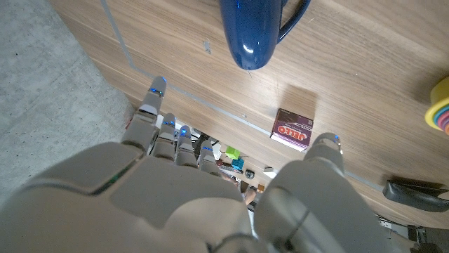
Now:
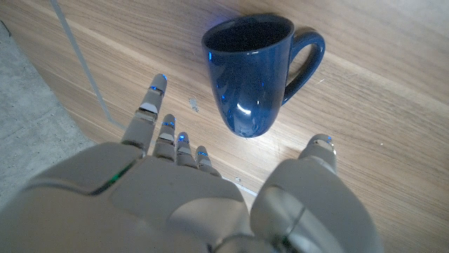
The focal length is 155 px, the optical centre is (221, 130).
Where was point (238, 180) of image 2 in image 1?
[244, 117]
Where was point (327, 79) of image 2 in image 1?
[316, 18]
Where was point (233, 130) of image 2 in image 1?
[240, 64]
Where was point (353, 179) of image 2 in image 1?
[334, 107]
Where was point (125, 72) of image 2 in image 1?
[145, 17]
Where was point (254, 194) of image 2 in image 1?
[257, 128]
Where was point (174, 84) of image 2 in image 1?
[190, 28]
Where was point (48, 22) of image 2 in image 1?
out of view
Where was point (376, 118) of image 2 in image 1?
[353, 51]
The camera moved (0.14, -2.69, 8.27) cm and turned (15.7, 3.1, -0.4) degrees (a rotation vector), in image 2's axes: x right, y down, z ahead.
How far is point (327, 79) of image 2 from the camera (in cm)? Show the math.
Same point in image 1: (316, 18)
Lens distortion: small, but non-square pixels can throw off triangulation
Depth: about 18.1 cm
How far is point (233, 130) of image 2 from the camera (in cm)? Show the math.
Same point in image 1: (240, 64)
Lens distortion: small, but non-square pixels can throw off triangulation
Depth: about 19.5 cm
